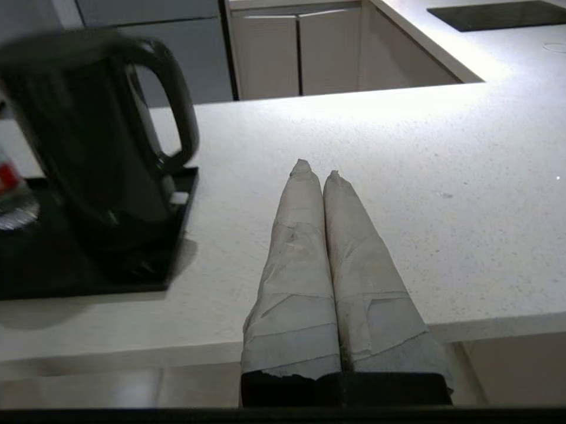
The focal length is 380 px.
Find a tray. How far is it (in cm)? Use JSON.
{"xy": [39, 265], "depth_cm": 45.3}
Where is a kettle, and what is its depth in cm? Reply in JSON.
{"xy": [63, 72], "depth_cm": 34.3}
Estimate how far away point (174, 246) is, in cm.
45.4
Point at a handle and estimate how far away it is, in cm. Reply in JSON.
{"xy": [144, 52], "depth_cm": 36.4}
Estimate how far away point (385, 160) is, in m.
0.603
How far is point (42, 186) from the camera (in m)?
0.580
